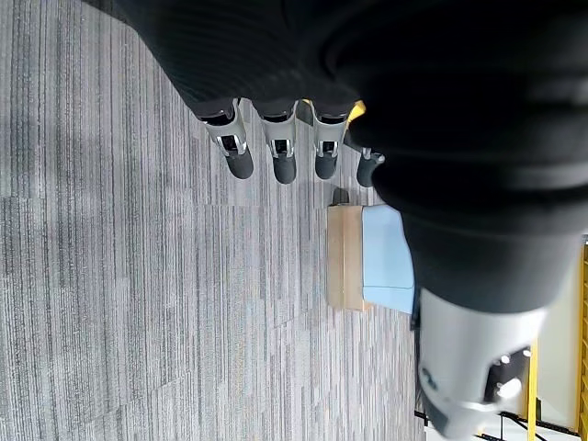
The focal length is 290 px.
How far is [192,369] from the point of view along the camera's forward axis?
685 millimetres

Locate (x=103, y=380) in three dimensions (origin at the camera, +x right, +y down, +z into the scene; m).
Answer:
(-0.364, 0.266, 0.533)

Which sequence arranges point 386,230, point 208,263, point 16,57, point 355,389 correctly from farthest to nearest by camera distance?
point 355,389 → point 386,230 → point 208,263 → point 16,57

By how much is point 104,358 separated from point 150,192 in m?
0.33

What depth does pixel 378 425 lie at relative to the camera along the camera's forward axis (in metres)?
1.65

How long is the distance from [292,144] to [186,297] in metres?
0.60

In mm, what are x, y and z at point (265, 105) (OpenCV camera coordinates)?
(-15, -56, 123)

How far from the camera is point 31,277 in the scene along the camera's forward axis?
0.45 meters

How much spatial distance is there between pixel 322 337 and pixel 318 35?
1.18m

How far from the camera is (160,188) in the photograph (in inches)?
24.08

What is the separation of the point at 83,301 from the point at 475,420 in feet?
2.00

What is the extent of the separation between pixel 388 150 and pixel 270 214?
0.83 metres

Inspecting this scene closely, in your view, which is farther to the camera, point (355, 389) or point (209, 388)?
point (355, 389)

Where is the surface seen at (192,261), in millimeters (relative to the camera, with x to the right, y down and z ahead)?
(-254, 57, 677)

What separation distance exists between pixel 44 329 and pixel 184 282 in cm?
24.9

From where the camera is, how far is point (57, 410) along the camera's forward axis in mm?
479

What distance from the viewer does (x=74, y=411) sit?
1.637ft

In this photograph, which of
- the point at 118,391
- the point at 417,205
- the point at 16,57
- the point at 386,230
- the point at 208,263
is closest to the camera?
the point at 417,205

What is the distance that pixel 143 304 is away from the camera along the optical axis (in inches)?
23.23

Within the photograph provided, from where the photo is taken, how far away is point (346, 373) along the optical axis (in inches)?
51.79

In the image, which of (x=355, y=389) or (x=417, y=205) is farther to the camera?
(x=355, y=389)

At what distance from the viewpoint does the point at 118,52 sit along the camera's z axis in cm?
55.0

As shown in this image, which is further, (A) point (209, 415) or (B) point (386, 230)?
(B) point (386, 230)
